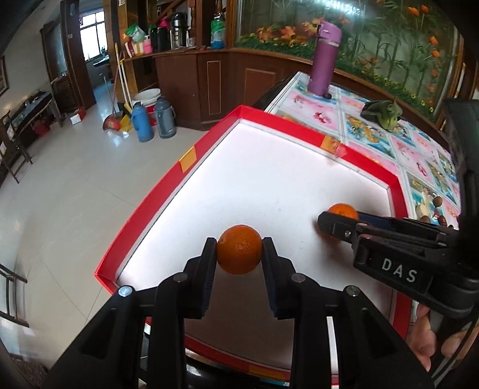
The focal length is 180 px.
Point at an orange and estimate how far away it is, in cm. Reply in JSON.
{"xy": [238, 247], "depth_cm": 11.0}
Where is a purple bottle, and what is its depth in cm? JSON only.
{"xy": [325, 57], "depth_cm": 31.9}
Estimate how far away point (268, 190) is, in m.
0.18
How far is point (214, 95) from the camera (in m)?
1.28
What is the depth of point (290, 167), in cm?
20.3
